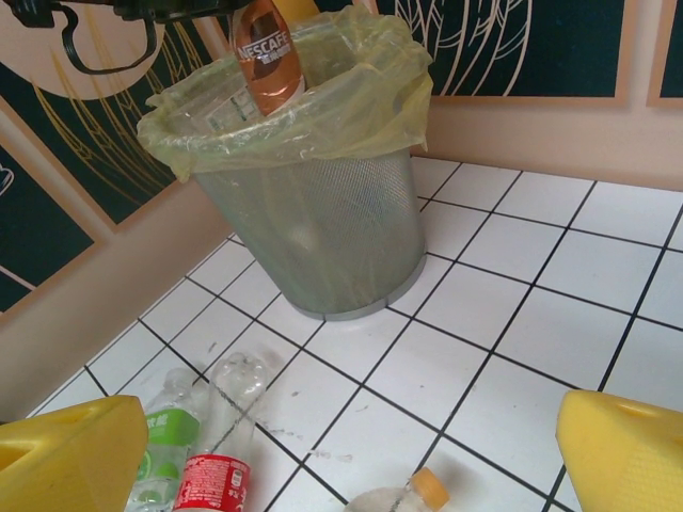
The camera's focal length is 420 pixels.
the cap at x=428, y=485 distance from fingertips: 11.0 in.
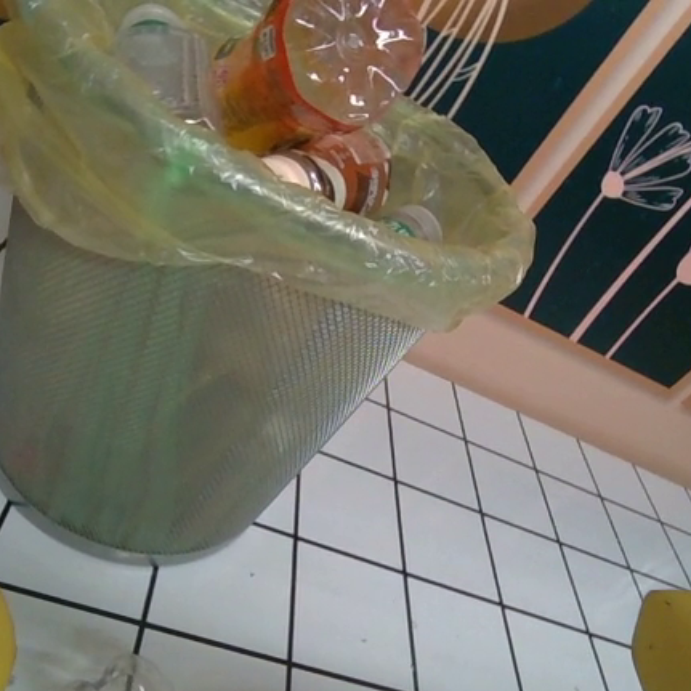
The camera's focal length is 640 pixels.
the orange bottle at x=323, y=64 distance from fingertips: 9.1 in.
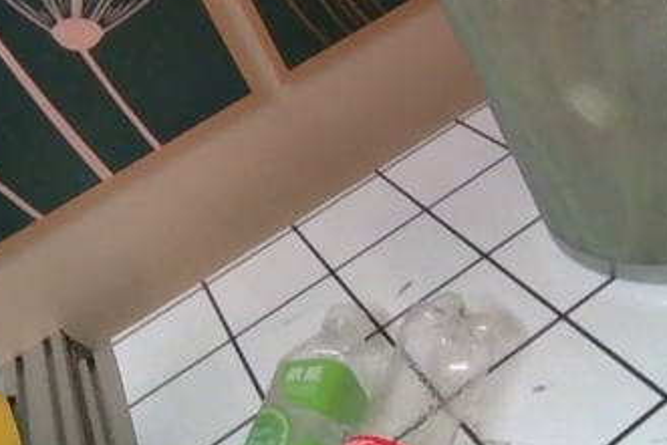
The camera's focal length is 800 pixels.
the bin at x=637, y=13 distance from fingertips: 14.2 in.
